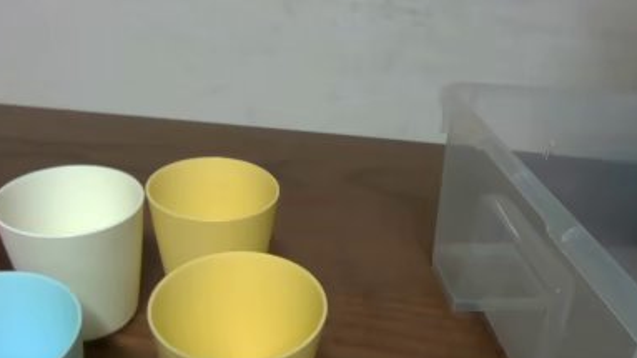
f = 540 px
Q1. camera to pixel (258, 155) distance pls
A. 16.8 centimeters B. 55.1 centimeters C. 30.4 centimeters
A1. B

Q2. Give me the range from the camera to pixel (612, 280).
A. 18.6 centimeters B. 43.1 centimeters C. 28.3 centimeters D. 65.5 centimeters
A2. A

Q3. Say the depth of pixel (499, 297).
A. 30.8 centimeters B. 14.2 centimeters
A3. A

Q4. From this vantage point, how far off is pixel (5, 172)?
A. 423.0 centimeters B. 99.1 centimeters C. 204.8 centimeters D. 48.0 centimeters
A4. D

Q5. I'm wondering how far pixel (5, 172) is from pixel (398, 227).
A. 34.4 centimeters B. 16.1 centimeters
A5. A

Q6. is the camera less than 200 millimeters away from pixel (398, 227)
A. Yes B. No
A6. B

